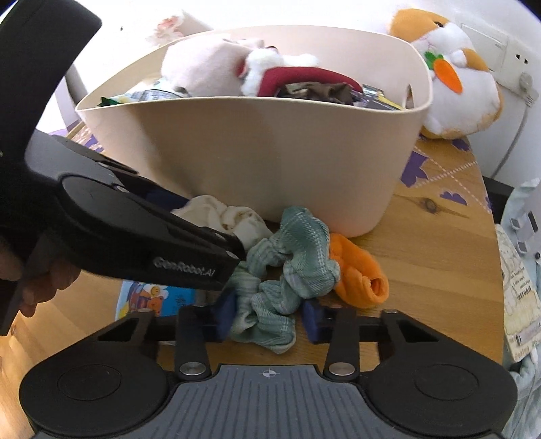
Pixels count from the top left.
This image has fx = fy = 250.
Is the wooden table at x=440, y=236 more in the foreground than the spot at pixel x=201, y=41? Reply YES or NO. NO
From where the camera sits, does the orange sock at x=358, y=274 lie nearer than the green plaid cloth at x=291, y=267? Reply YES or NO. NO
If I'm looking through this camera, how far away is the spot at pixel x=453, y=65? 16.0 centimetres
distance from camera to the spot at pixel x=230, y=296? 12.3 centimetres
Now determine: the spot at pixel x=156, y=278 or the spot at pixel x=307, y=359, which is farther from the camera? the spot at pixel x=307, y=359
